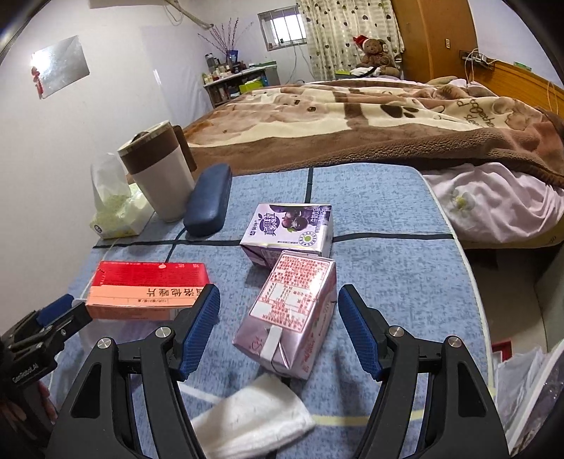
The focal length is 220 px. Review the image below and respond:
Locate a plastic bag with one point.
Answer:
(528, 395)

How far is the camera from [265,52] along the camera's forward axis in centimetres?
180.0

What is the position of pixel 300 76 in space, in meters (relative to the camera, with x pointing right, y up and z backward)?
(0.270, 1.743, -1.944)

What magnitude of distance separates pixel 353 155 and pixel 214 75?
7.456ft

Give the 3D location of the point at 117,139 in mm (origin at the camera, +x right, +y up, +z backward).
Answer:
(-1042, 616, -1041)

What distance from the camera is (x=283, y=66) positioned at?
1.897 m

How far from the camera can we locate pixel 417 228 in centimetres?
18.1

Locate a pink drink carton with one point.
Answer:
(292,311)

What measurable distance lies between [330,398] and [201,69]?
260.4 cm

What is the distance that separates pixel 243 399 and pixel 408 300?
0.443 feet

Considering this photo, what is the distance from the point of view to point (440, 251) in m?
0.156

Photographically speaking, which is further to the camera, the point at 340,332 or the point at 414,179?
the point at 414,179

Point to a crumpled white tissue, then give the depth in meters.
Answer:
(253, 420), 0.092 meters

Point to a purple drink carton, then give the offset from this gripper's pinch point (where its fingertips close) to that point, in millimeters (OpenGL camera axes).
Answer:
(289, 228), offset (9, 41, -46)

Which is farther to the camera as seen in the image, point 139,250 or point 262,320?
point 139,250

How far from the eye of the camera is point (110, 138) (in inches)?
38.87

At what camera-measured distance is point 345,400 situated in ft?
0.335

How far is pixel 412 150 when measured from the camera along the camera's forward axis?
1.037 ft

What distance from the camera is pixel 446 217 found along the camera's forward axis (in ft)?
0.599

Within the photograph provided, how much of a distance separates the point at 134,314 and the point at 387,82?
146.3cm

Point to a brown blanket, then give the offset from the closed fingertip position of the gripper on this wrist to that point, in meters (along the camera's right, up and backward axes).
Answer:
(370, 120), offset (0.282, 0.379, -0.419)

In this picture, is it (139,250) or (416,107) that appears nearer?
(139,250)
